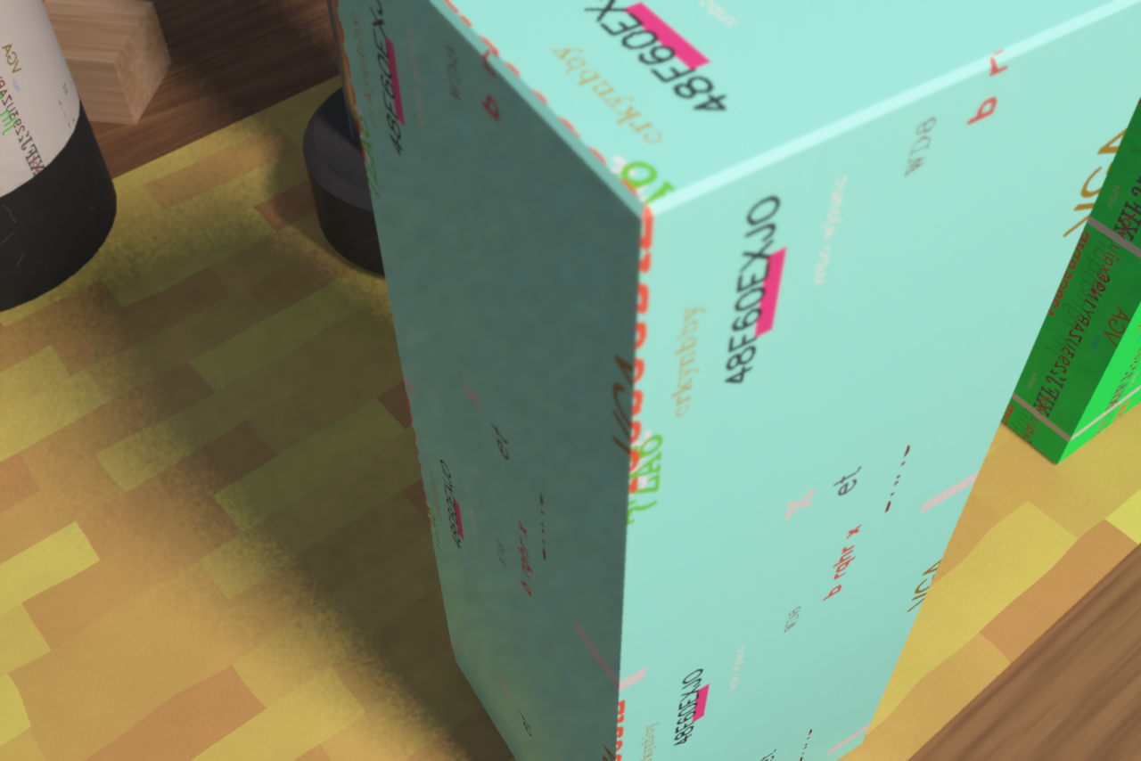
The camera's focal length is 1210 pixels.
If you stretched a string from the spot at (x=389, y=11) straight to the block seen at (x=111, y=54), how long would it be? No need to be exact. ~32 centimetres
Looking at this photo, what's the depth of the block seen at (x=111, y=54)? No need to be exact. ~42 centimetres
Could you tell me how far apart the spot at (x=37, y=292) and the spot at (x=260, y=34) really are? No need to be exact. ~15 centimetres
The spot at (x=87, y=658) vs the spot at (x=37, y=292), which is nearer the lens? the spot at (x=87, y=658)
